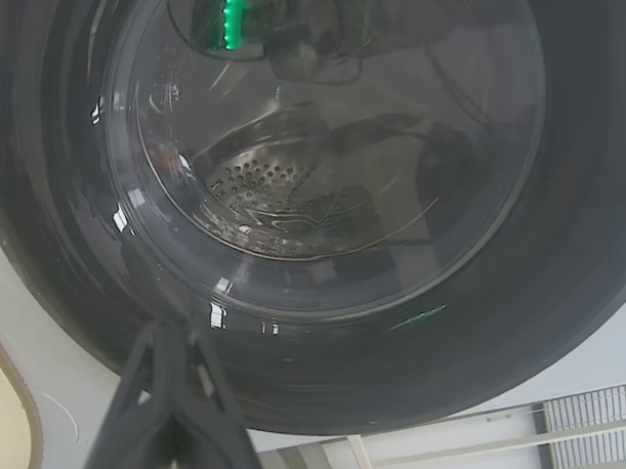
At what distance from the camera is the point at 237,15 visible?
37.5 centimetres

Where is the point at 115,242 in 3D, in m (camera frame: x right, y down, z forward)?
(-0.158, 0.005, 0.389)

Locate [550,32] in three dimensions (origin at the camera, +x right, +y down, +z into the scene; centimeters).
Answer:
(14.6, -12.6, 37.1)

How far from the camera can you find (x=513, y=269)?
0.407 meters

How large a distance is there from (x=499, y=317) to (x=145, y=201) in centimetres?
29.1

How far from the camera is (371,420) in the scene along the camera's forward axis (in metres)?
0.431

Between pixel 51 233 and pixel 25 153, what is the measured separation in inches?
2.56

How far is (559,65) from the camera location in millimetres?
375

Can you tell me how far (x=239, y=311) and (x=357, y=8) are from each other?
0.826 ft

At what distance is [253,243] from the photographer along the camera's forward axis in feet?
1.456

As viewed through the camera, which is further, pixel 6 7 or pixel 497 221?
pixel 497 221

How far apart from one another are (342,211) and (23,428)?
13.98 inches

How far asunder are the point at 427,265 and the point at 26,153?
323 millimetres

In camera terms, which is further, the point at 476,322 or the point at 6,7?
the point at 476,322

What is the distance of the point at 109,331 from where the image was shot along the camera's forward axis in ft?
1.301

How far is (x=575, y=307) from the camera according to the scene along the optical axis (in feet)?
1.328

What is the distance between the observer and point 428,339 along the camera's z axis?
42.2 cm

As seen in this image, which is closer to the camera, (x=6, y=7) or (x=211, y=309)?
(x=6, y=7)

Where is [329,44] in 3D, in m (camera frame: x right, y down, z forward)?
(0.010, -0.137, 0.392)

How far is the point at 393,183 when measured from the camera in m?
0.425

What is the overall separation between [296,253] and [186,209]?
10.2 centimetres
